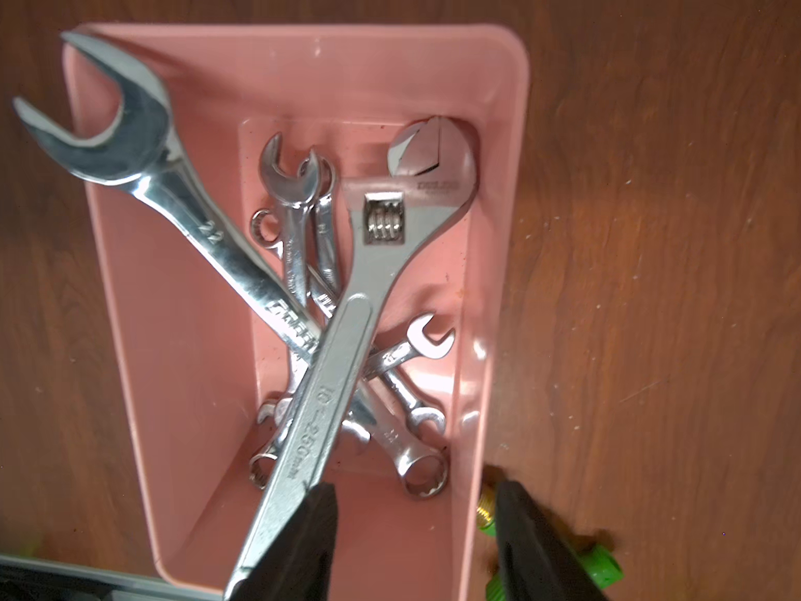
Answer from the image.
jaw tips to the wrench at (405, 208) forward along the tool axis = 9.8 cm
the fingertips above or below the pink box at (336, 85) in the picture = below
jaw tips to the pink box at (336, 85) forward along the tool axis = 10.3 cm
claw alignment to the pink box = 3.7 cm left; 10.0 cm up
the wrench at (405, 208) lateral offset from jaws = 0.9 cm left
